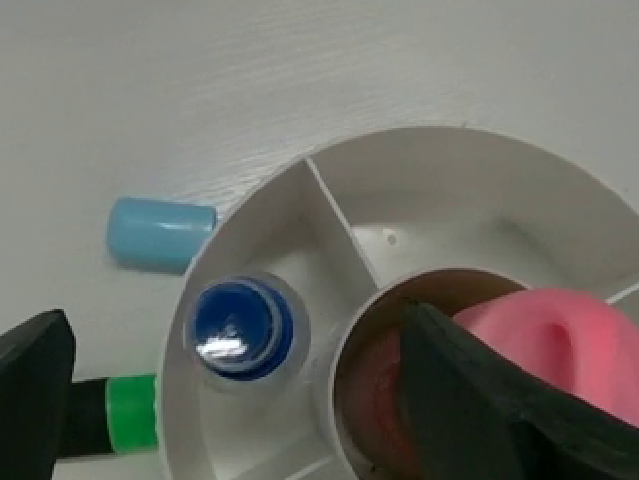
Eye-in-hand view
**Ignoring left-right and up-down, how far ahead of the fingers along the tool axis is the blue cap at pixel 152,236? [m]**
About 0.102 m

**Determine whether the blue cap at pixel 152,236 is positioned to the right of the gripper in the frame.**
Nope

